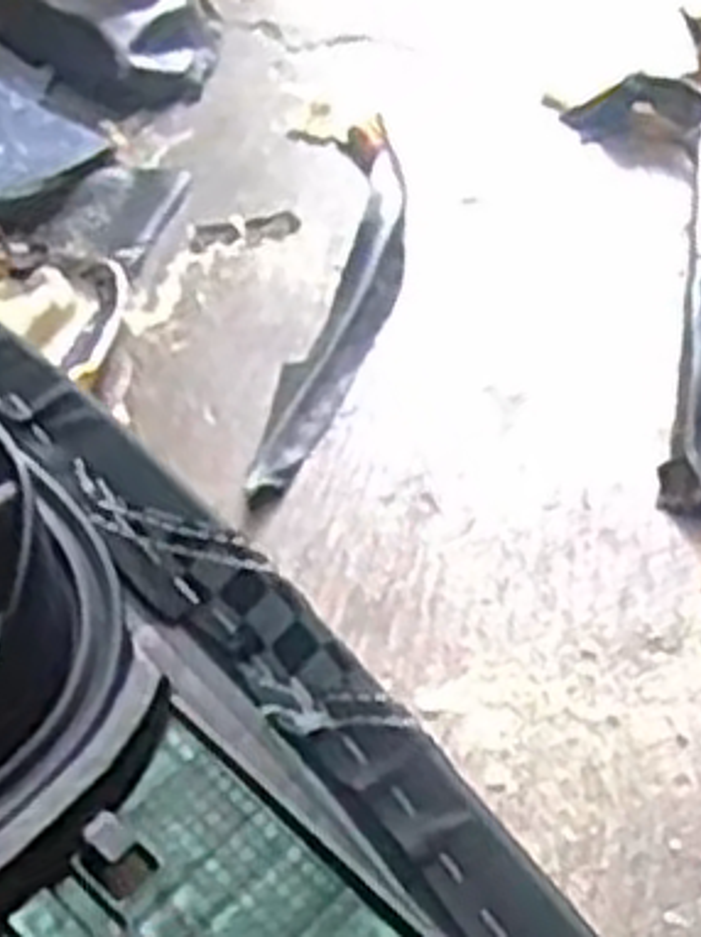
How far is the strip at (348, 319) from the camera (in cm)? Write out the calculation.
Edges: (379, 113), (268, 506)
True size ≈ 28.7 cm
Size in pixels = √((379 - 268)² + (506 - 113)²) = 408 px
Focal length ≈ 1620 px
Distance from the camera = focal length · true size / size in pixels = 1620 · 28.7 / 408 = 114.0 cm
